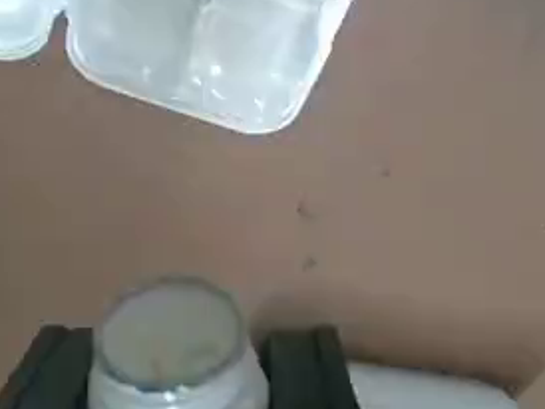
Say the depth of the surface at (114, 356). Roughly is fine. Depth: 5in.
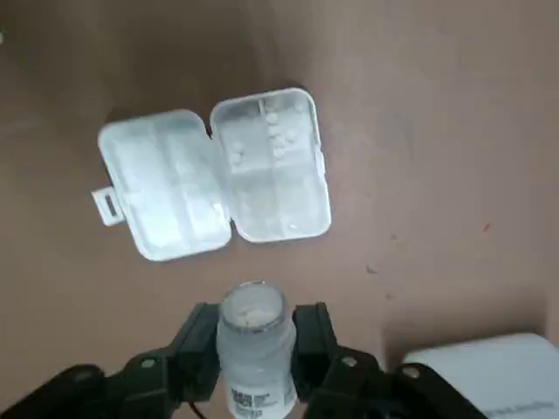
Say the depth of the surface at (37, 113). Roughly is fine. Depth: 10in.
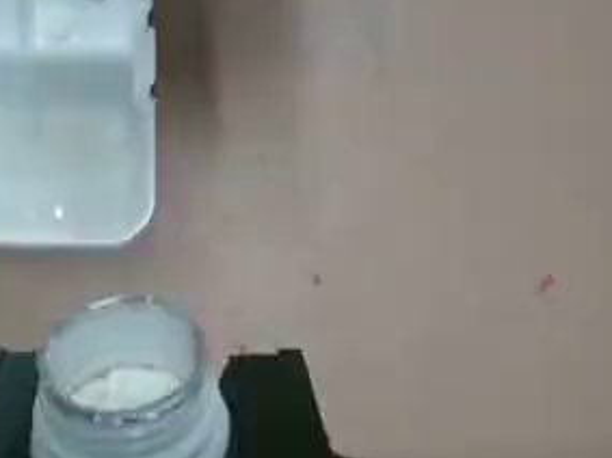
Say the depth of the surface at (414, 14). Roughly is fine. Depth: 10in.
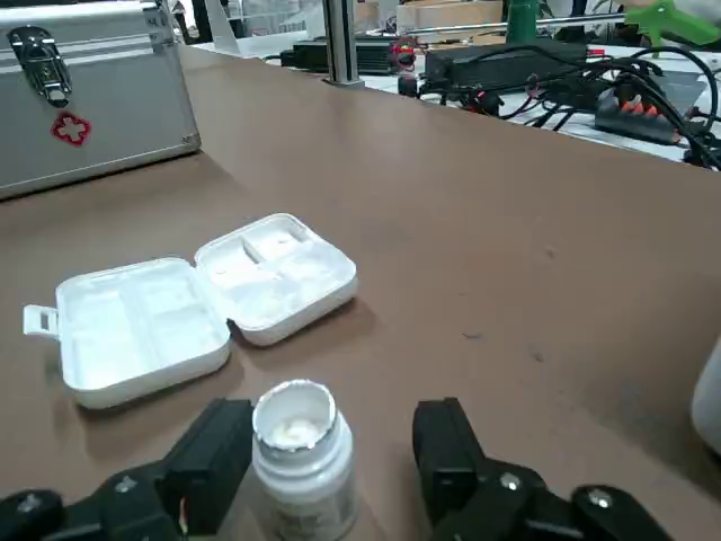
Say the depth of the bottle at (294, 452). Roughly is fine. Depth: 5in.
